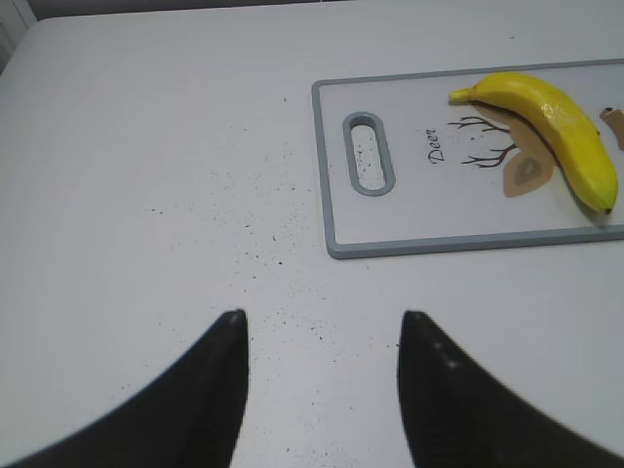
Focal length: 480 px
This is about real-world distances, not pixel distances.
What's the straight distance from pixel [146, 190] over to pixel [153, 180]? Close to 0.012 m.
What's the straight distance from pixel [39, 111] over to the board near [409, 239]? Close to 0.405 m.
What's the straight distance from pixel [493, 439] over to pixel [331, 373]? Close to 0.272 m.
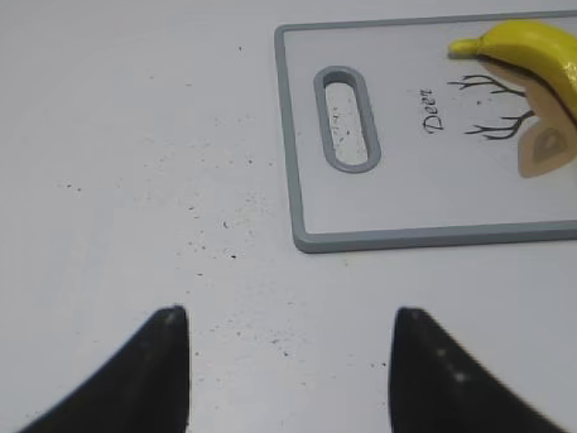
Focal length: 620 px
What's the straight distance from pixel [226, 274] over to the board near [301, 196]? Close to 0.073 m.
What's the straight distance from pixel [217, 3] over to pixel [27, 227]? Close to 0.262 m.
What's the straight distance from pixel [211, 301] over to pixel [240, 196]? Close to 0.079 m.
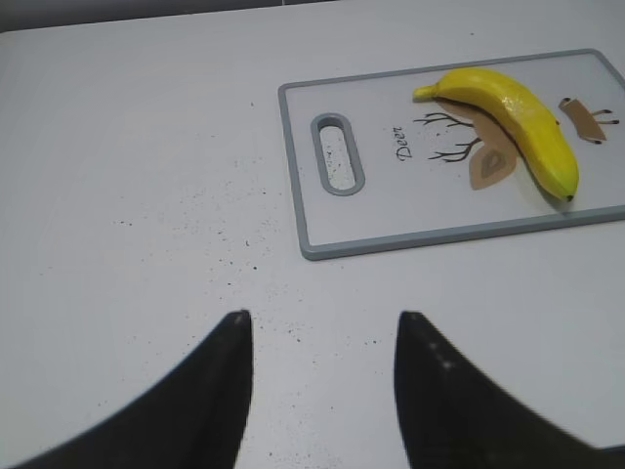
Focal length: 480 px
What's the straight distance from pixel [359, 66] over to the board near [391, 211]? Close to 0.208 m.
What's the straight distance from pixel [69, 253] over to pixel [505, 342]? Close to 0.345 m.
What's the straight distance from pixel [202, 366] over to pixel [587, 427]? Close to 0.306 m.
